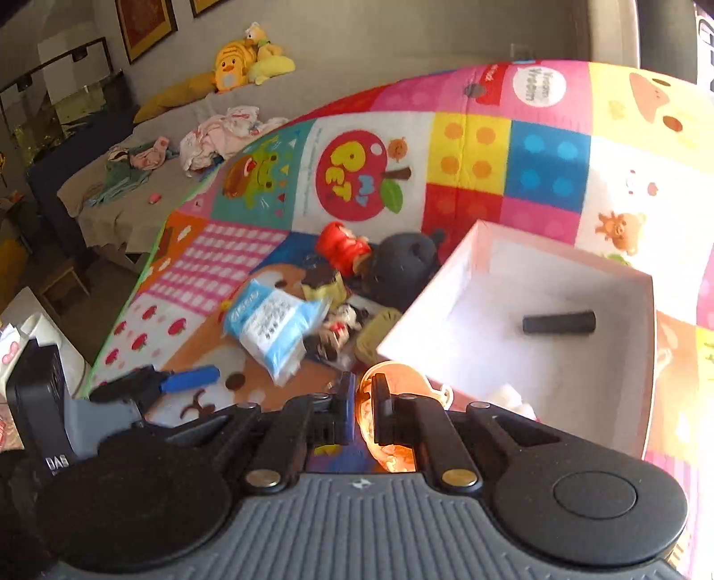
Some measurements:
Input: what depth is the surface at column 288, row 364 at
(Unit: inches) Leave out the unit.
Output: 11.2
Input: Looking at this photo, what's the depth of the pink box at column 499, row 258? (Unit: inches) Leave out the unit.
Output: 13.0
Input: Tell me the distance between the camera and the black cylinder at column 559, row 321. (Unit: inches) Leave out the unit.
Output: 10.8
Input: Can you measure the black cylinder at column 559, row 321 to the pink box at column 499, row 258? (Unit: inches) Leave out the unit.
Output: 3.7
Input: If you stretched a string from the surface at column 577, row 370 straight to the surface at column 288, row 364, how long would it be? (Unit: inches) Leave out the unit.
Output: 10.2
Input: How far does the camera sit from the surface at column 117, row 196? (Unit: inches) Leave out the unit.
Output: 48.6
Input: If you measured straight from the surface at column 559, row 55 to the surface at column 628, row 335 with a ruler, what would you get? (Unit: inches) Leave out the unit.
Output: 39.9
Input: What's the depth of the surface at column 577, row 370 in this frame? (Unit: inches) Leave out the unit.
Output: 9.7
